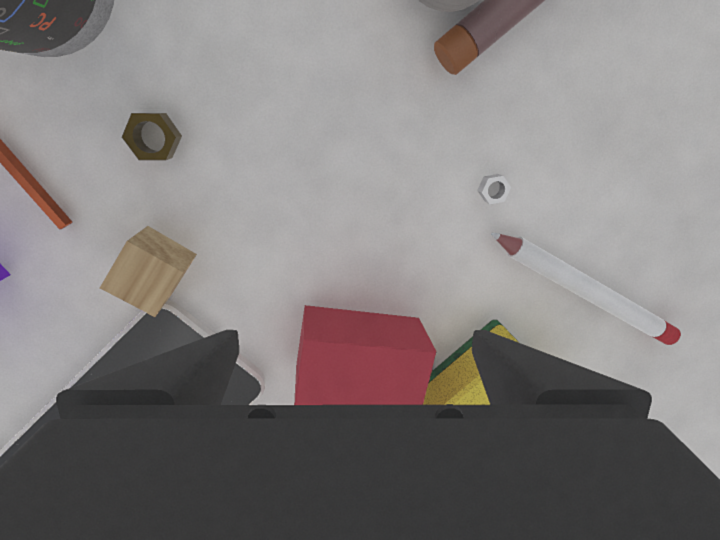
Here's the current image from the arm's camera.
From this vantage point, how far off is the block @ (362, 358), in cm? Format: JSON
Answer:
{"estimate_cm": 20.4}
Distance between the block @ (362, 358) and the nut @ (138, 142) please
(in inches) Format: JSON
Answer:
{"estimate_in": 5.4}
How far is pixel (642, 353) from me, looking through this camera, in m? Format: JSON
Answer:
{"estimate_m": 0.266}
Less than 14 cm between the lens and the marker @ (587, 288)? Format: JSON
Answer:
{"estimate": false}
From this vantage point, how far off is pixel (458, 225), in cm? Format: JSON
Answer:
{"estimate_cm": 22.5}
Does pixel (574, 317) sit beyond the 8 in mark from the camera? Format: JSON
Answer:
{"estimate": true}
